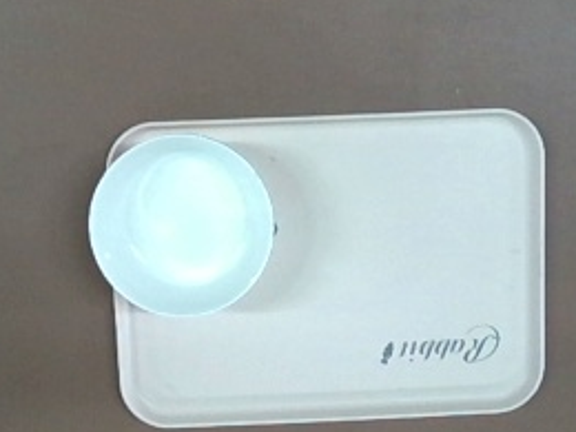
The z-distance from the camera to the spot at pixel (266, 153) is 601 millimetres.
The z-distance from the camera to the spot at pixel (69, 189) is 597 millimetres.
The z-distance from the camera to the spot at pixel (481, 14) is 599 millimetres.
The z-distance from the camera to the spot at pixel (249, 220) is 583 millimetres.
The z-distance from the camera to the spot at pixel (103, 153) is 596 millimetres.
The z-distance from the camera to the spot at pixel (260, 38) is 592 millimetres.
